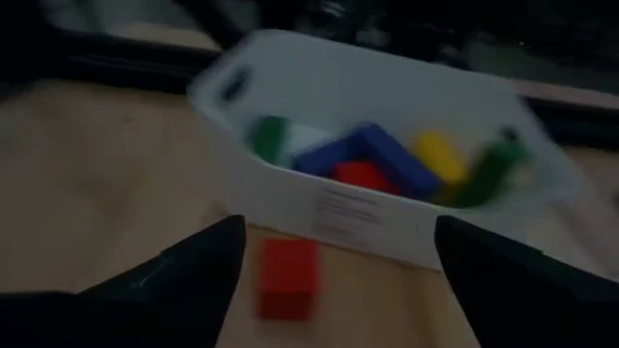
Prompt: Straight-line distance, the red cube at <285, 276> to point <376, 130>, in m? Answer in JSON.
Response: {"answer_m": 0.144}

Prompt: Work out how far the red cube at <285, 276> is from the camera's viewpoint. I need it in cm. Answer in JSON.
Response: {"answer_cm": 14.8}

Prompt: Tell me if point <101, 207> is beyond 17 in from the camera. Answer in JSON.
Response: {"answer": false}

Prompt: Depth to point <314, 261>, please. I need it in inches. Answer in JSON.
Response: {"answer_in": 6.1}

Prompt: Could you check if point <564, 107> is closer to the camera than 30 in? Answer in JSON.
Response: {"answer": true}

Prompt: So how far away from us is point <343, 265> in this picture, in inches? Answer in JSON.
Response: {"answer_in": 7.5}

